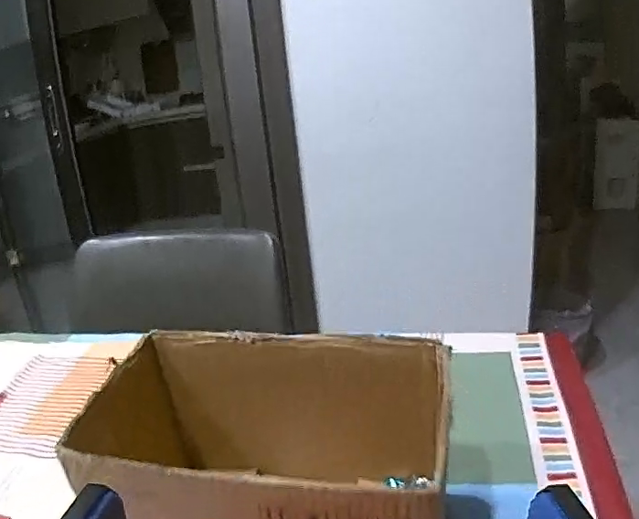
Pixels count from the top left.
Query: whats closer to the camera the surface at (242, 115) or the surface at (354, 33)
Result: surface at (354, 33)
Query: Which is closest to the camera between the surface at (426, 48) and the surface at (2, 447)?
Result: surface at (2, 447)
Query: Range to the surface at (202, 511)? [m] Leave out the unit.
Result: 0.29
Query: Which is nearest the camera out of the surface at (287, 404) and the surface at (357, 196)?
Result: surface at (287, 404)
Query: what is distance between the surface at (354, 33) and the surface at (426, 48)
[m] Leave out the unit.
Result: 0.17
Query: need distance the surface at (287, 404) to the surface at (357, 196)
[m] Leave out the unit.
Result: 1.05
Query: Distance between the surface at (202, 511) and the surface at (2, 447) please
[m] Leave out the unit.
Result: 0.40
